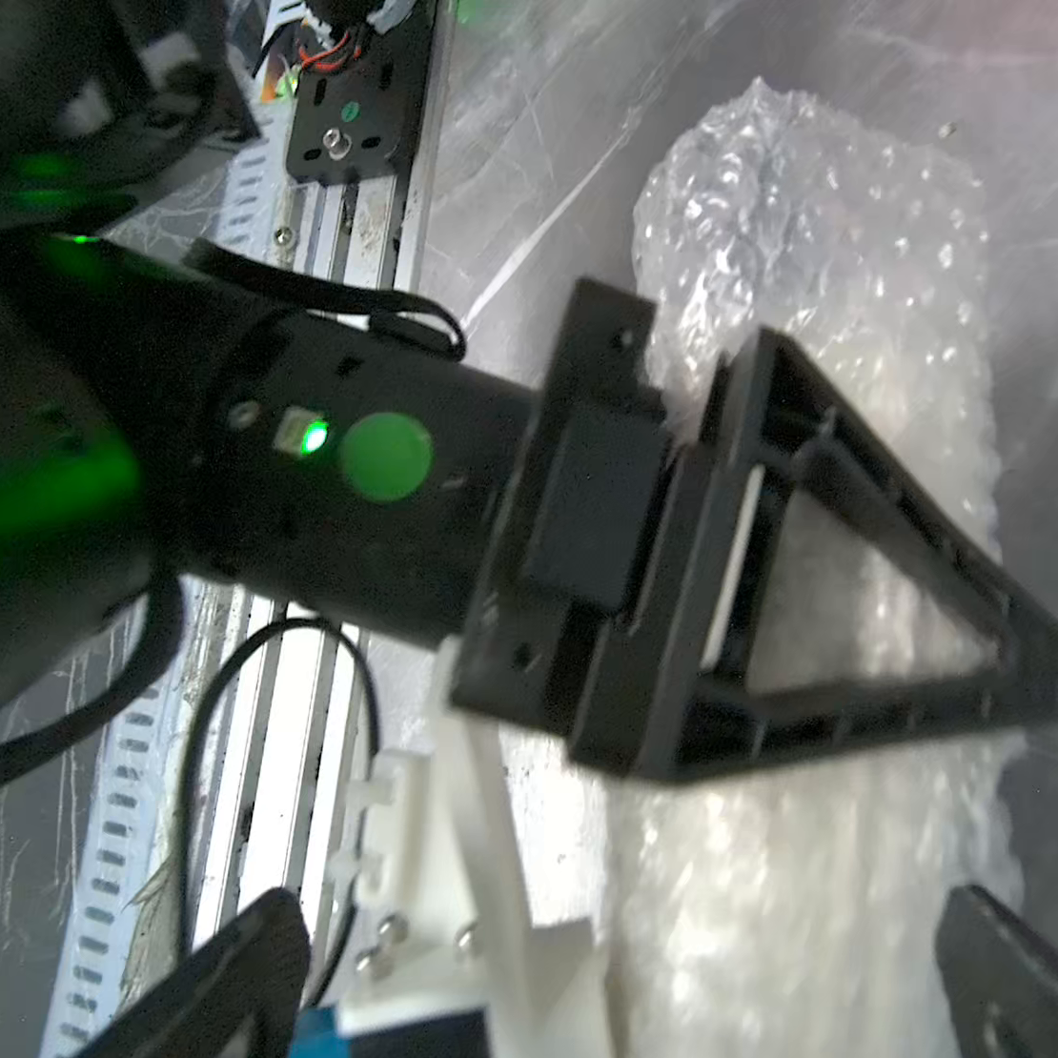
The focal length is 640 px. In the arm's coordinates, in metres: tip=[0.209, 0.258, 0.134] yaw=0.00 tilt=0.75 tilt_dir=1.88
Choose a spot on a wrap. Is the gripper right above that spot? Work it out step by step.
Wrap: pixel (810, 246)
Spot straight below the gripper: (705, 815)
Error right in the image ≈ 0.038 m
Error up in the image ≈ 0.119 m
Image right, in the arm's axes = (cos(yaw), sin(yaw)) = (cos(0.00), sin(0.00)) = (1.000, 0.000)
Image up, in the arm's axes = (-sin(yaw), cos(yaw)) = (0.000, 1.000)
Move = error right × image right + error up × image up = 0.038 × (1.000, 0.000) + 0.119 × (0.000, 1.000) = (0.038, 0.119) m
Goal = tip + move = (0.209, 0.258) + (0.038, 0.119) = (0.247, 0.377) m
Length of the move = √(0.038² + 0.119²) = 0.125 m
Lined up (within 0.02 m)? 0.125 ≥ 0.02, so no
